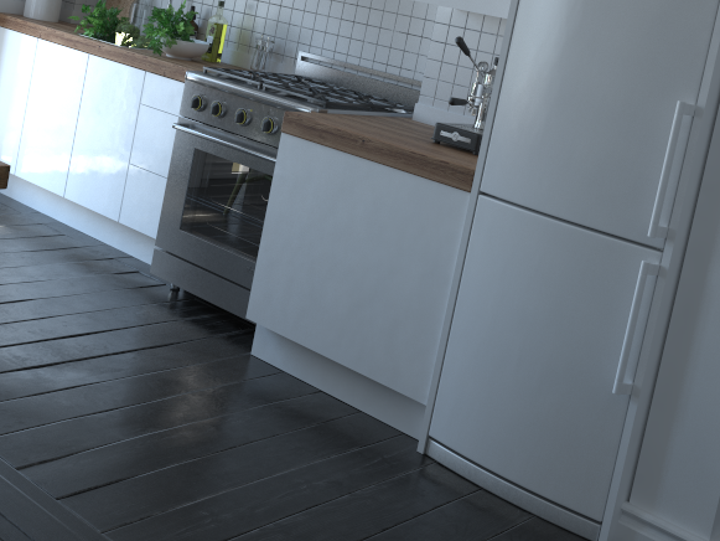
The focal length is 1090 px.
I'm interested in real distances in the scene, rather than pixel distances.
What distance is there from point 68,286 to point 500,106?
1.96m

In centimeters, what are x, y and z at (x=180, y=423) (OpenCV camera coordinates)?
(-52, 44, 328)

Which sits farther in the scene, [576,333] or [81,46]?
[81,46]

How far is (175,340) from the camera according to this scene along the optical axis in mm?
3933

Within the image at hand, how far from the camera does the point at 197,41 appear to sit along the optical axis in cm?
488

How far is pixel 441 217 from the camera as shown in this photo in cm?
333

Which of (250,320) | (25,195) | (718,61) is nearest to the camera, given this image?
(718,61)

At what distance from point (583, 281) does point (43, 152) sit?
2961 mm

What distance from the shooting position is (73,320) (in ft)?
12.8

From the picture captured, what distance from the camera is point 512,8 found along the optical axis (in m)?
3.11

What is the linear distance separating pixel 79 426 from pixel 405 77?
78.0 inches

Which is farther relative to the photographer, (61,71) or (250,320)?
(61,71)

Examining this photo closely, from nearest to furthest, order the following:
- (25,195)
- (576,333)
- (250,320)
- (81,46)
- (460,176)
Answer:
(576,333) → (460,176) → (250,320) → (81,46) → (25,195)

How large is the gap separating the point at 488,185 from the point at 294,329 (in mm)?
905

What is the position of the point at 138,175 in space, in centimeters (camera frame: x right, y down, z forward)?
(-95, -40, 466)

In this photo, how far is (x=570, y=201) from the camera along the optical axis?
9.96ft

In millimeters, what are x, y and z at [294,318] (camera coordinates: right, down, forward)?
(-221, 155, 3728)

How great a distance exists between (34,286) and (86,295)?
0.20 m

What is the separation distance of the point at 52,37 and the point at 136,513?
2907 millimetres

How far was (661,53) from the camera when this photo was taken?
2.84m

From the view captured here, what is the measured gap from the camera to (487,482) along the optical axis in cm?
329

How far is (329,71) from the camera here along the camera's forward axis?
4.60 metres

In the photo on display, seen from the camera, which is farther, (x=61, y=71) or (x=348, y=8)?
(x=61, y=71)
